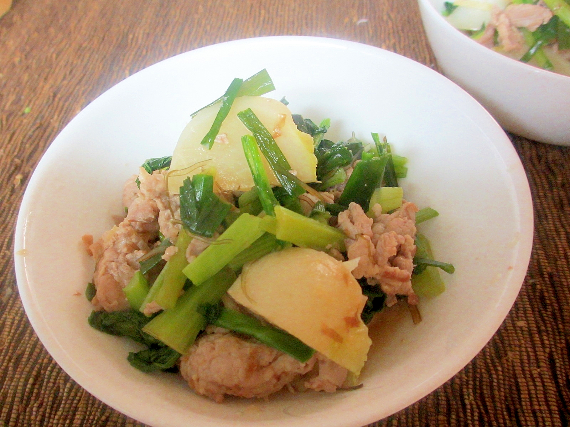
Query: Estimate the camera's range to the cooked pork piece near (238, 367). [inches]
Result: 5.8 inches
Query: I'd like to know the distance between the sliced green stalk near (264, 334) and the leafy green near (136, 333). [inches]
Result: 1.8 inches
